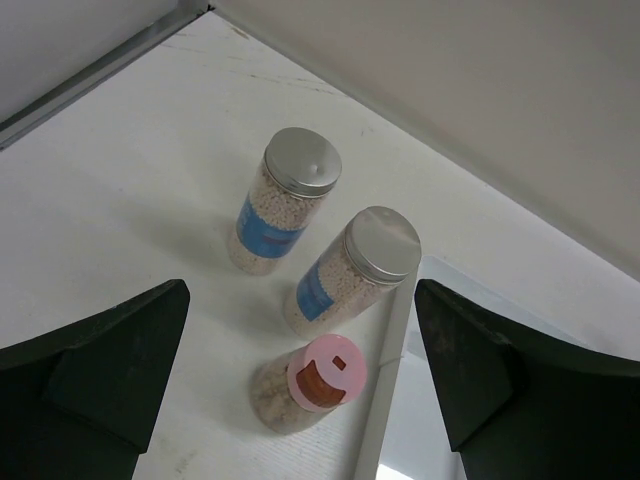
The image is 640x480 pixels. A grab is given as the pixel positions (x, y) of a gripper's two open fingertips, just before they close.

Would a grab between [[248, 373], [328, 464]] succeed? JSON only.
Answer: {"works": false, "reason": "slips"}

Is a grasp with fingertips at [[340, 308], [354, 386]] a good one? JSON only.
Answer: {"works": false, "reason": "finger_hits_object"}

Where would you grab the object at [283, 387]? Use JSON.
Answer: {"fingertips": [[290, 336], [336, 425]]}

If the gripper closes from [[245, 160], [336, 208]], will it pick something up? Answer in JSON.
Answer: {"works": true}

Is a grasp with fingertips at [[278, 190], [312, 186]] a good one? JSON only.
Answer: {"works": false, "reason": "too_narrow"}

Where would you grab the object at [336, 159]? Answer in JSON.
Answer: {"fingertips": [[248, 157], [336, 205]]}

